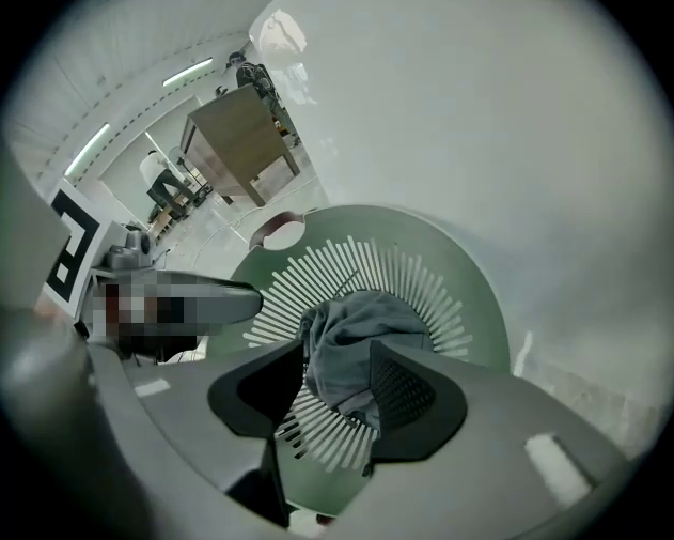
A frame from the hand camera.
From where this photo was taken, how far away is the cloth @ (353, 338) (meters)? 0.234 m.
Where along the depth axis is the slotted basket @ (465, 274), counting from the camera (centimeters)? 13.1 cm.
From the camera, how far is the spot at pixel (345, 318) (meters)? 0.324 m.
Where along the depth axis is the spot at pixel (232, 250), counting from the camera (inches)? 34.3 in.
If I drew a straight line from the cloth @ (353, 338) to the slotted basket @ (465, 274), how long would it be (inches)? 6.8 in.
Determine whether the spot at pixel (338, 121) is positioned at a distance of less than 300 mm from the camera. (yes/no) Yes.
